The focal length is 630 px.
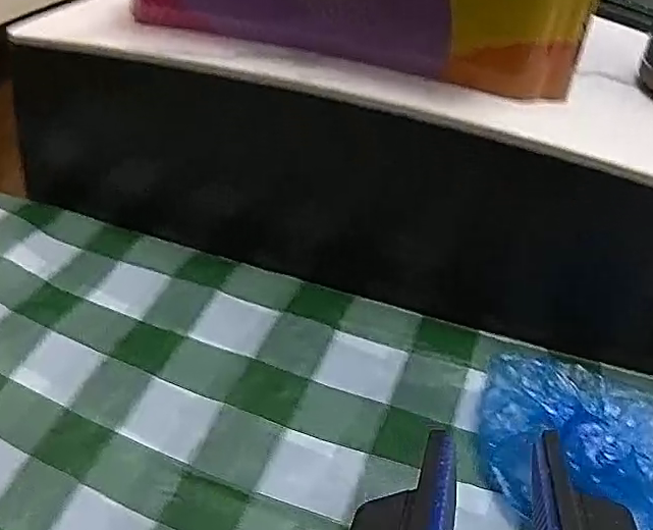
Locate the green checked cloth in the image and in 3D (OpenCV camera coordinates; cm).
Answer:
(17, 443), at (-12.4, 6.5, 21.7)

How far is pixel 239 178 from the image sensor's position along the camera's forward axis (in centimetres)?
29.3

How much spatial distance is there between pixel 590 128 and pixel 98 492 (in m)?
0.249

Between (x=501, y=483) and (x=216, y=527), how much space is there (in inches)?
4.05

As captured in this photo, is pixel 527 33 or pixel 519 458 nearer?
pixel 519 458

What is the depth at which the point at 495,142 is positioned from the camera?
0.240 m

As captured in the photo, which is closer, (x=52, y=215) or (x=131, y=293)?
(x=131, y=293)

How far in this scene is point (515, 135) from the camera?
237 mm

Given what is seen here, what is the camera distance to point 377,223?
279 millimetres

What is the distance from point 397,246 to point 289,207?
0.176ft

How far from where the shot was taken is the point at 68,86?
30.4 centimetres

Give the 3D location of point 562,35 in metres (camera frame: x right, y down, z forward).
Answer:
(0.101, -0.105, 0.253)

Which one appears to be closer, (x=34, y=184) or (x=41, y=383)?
(x=41, y=383)

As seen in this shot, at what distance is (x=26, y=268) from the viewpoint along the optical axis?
0.298m

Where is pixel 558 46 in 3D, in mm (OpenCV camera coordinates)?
(100, -100, 256)

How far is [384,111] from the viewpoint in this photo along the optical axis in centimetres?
25.2

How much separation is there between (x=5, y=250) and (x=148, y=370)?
0.123 metres

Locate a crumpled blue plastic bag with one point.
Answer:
(578,443)

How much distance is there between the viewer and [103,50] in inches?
11.26
